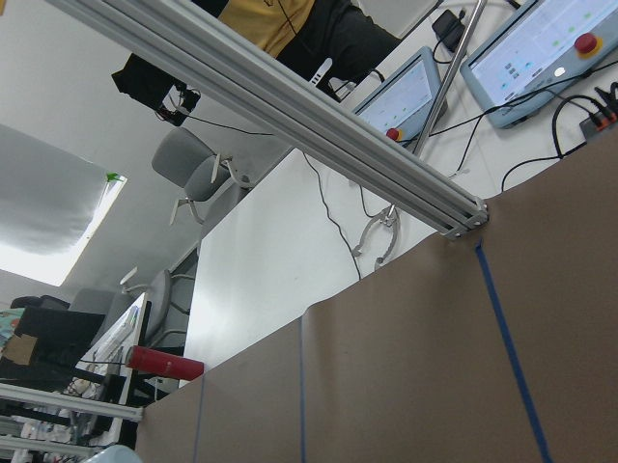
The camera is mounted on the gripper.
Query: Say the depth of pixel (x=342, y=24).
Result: 1.389 meters.
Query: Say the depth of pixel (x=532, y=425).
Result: 0.477 meters.
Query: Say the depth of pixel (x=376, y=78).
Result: 1.224 meters.
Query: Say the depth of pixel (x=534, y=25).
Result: 0.779 meters.
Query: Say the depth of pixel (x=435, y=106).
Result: 0.913 meters.
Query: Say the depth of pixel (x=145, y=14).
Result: 0.383 meters.
